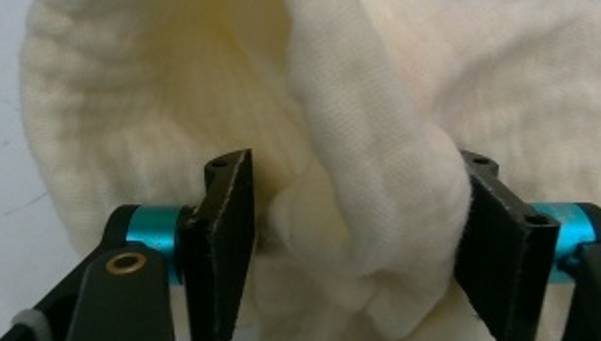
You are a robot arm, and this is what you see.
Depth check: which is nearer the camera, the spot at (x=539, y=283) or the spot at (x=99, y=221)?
spot at (x=539, y=283)
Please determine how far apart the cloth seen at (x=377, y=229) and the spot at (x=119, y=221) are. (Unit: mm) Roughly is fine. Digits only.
47
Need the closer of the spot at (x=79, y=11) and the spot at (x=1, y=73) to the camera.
spot at (x=79, y=11)
